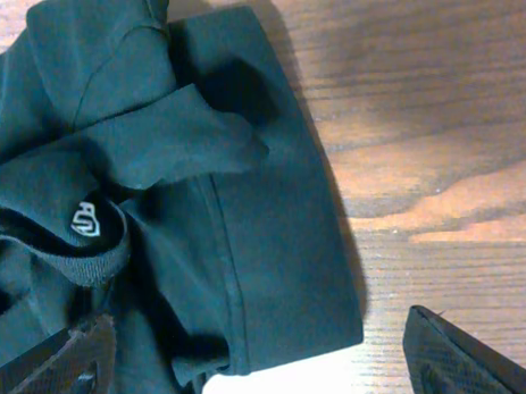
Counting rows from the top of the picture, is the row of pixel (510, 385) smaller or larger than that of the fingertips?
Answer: Larger.
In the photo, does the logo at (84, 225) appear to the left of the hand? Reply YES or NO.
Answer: YES.
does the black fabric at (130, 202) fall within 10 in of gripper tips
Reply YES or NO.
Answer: YES.
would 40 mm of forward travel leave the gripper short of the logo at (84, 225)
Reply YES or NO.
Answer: YES.
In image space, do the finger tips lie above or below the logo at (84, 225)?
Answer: Below.
